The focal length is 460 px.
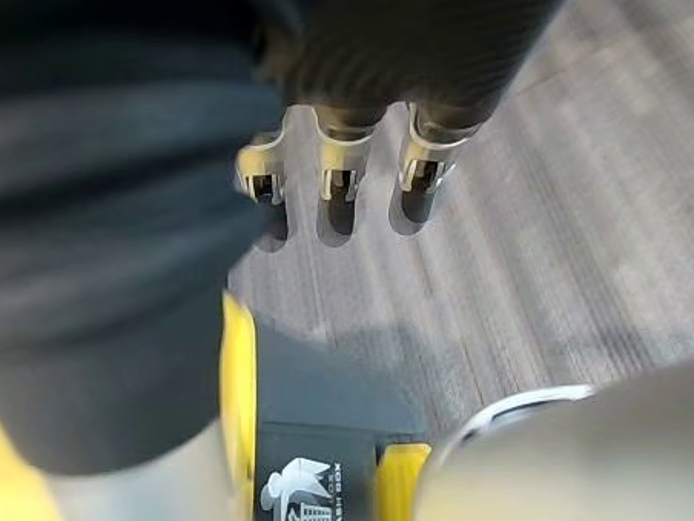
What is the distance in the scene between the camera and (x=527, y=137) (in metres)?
0.67

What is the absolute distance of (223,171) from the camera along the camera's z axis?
60mm

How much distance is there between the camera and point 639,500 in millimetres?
109

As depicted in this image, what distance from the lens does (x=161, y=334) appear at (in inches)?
2.35

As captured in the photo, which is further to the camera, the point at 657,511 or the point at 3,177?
the point at 657,511

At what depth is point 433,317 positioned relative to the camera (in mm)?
653

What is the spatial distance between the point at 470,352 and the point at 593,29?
1.554ft

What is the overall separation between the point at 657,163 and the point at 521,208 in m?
0.15

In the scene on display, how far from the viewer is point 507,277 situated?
0.62 meters

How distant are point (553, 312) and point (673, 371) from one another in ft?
1.56

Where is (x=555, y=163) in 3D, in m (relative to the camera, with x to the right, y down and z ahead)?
(0.272, -0.127, 0.635)

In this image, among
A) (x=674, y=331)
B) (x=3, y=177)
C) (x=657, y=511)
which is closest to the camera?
(x=3, y=177)

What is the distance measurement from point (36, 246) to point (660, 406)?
0.14 metres

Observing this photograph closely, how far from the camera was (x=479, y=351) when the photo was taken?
1.992ft

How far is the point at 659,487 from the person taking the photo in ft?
0.35

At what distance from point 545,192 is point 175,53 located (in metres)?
0.65

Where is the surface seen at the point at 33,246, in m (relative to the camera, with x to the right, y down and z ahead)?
(-0.034, -0.001, 0.048)

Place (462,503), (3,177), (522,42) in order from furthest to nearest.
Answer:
(462,503)
(522,42)
(3,177)

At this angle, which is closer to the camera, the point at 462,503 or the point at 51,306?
the point at 51,306

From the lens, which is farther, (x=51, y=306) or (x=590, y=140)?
(x=590, y=140)

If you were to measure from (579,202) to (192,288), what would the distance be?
629 millimetres

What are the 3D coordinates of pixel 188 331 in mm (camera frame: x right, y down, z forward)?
(-22, 10, 63)

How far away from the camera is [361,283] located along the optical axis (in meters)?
0.73
